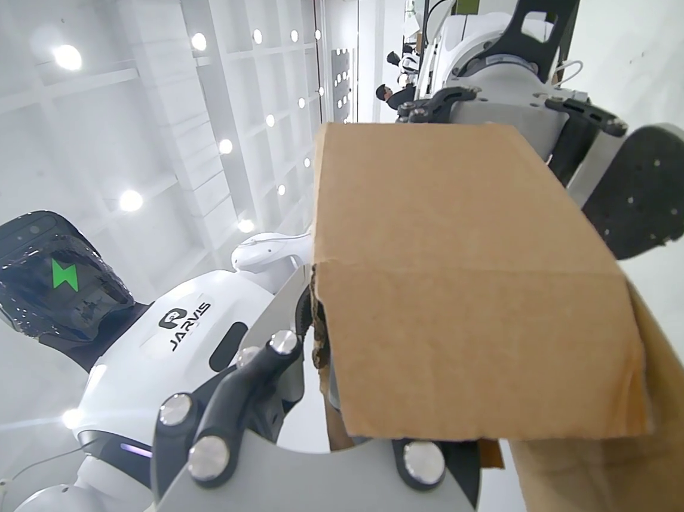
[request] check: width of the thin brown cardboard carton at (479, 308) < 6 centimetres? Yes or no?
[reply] No
